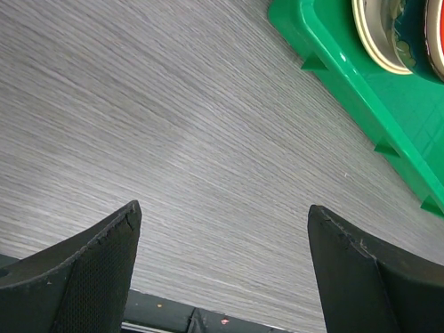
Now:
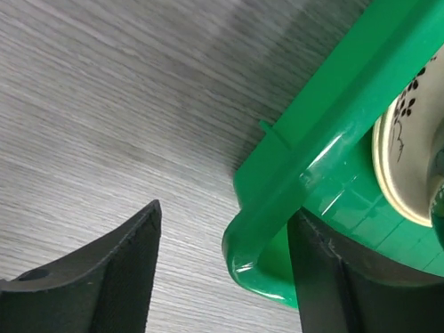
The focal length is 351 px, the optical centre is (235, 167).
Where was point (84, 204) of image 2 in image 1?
[169, 11]
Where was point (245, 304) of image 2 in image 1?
[266, 138]
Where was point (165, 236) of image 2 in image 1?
[218, 55]
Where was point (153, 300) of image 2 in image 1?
[203, 120]
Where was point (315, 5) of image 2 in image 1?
out of view
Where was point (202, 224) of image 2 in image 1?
[243, 51]
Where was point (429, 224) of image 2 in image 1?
[386, 63]
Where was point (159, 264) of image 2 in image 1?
[212, 83]
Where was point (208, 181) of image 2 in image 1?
[250, 13]
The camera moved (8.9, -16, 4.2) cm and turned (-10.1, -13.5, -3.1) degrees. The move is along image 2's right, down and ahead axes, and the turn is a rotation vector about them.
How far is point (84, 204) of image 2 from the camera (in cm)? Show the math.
Same point in image 1: (169, 11)
Lens distortion: small
With the camera's turn undone = (169, 11) rotated by (10.1, 13.5, 3.1) degrees = (261, -69)
Shift in y = -69 - 204 = -273 px
Pixels from centre = -69 - 167 = -236 px
Depth = (focal length × move down - pixels from centre × move ahead) / shift = (351 × (-16) - (-236) × 4.2) / (-273) = (-5616 - (-991.2)) / (-273) = -4624.8 / (-273) = 16.9 cm
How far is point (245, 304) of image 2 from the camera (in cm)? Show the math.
Same point in image 1: (266, 138)
Lens distortion: small
With the camera's turn undone = (266, 138) rotated by (10.1, 13.5, 3.1) degrees = (359, 75)
Shift in y = 75 - 304 = -229 px
Pixels from centre = 75 - 167 = -92 px
Depth = (focal length × move down - pixels from centre × move ahead) / shift = (351 × (-16) - (-92) × 4.2) / (-229) = (-5616 - (-386.4)) / (-229) = -5229.6 / (-229) = 22.8 cm
